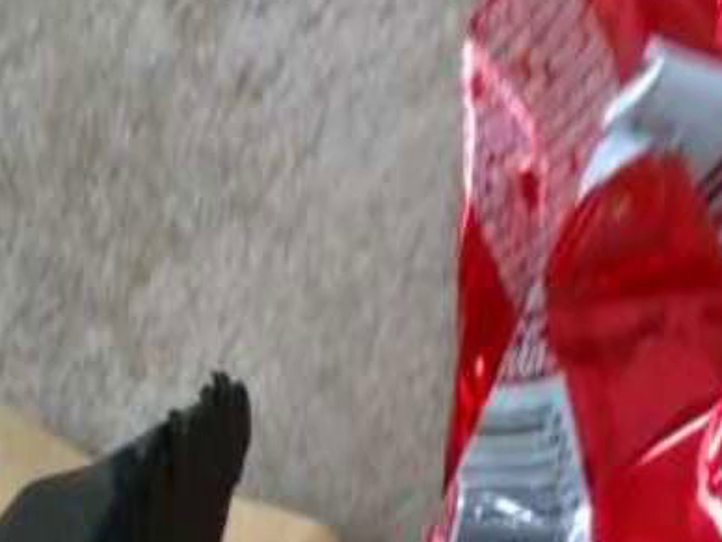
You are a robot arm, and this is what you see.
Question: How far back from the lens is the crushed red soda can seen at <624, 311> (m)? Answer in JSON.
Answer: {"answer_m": 0.109}

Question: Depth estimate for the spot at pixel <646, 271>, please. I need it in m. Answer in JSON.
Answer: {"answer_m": 0.108}

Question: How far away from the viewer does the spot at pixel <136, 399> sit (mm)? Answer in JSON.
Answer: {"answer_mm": 227}

